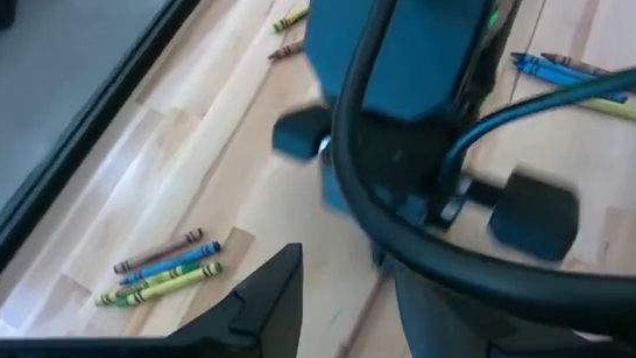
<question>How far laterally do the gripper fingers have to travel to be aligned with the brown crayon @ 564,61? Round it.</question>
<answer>right: 20 centimetres</answer>
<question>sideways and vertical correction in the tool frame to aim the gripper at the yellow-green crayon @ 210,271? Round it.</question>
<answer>left: 10 centimetres / down: 11 centimetres</answer>
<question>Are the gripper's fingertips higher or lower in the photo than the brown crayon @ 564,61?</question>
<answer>lower</answer>
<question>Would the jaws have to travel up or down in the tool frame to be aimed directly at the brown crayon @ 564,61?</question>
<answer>up</answer>
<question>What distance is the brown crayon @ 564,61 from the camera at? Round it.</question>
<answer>~32 centimetres</answer>
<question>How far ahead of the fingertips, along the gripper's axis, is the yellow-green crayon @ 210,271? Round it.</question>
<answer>~17 centimetres</answer>
